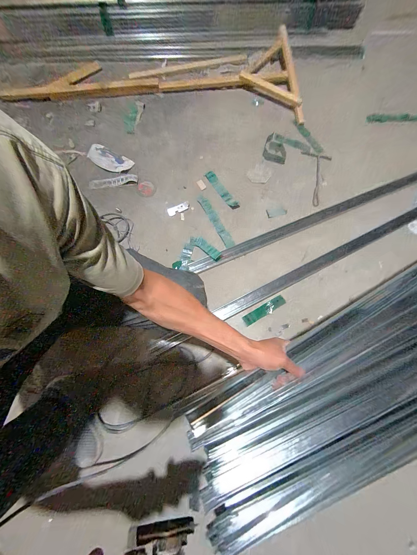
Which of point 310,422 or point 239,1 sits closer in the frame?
point 310,422

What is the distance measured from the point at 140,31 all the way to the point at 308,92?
3.290 ft

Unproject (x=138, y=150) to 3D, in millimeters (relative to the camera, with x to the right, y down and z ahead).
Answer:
(-331, -605, 946)

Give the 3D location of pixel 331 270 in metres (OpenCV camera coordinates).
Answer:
(0.514, -0.028, 0.832)

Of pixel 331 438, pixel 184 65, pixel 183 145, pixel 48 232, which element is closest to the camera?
pixel 48 232

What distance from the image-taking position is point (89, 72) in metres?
1.072

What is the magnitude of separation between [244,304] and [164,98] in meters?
1.158

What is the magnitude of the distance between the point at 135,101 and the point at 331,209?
3.625 ft

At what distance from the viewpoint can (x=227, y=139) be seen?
103.0cm

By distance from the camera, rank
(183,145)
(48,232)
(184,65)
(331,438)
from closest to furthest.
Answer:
(48,232) → (331,438) → (183,145) → (184,65)

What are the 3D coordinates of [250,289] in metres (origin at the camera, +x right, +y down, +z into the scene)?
(0.167, 0.047, 0.788)

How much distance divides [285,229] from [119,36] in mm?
1418

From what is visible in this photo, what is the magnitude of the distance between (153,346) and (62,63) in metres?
1.557

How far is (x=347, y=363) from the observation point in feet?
2.324

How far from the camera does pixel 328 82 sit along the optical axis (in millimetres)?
1156

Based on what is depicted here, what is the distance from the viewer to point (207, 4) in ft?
3.487

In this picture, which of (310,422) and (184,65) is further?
(184,65)

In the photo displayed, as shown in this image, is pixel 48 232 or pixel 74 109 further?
pixel 74 109

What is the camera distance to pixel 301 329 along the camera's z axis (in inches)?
29.96

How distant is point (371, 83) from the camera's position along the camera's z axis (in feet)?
3.426

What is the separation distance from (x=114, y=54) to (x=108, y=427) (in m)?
1.737

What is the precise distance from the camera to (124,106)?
1.015m

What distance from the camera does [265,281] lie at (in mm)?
796
